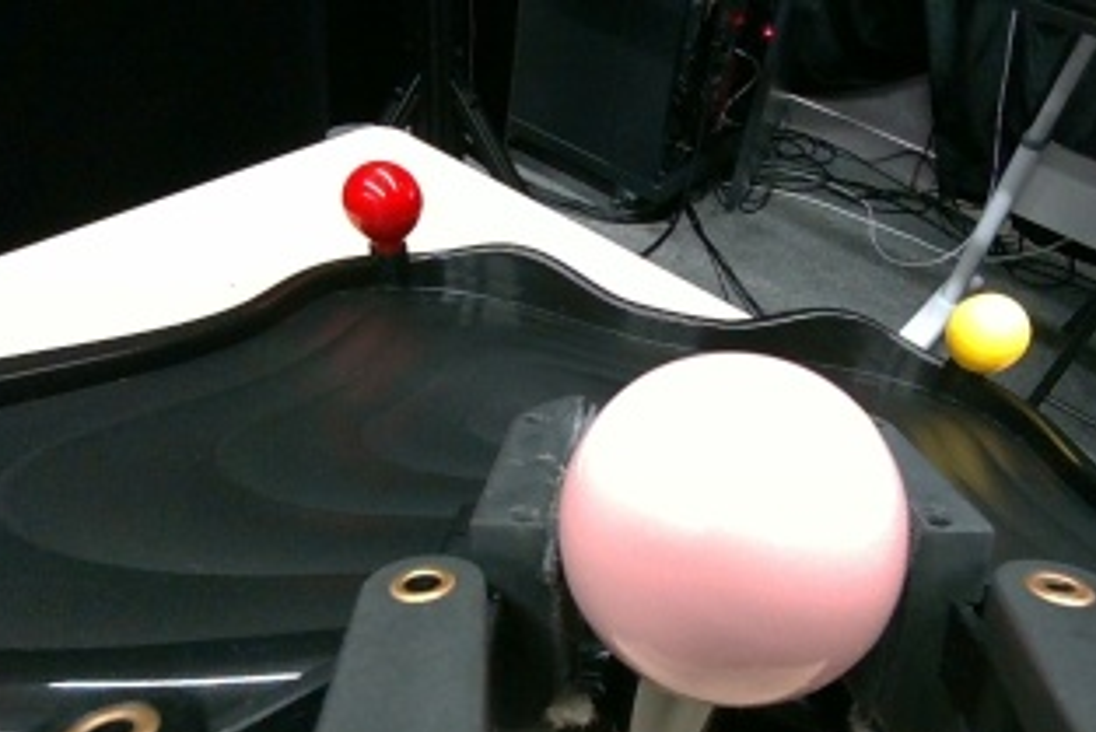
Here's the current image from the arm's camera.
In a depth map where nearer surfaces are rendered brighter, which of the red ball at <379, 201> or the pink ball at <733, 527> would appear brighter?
the pink ball
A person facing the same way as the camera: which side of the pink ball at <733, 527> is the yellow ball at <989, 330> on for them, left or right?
right
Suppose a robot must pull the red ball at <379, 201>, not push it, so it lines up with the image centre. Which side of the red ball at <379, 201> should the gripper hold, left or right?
right
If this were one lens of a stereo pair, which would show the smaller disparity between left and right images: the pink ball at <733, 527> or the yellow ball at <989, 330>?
the yellow ball
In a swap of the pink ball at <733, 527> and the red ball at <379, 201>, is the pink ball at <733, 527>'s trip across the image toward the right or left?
left
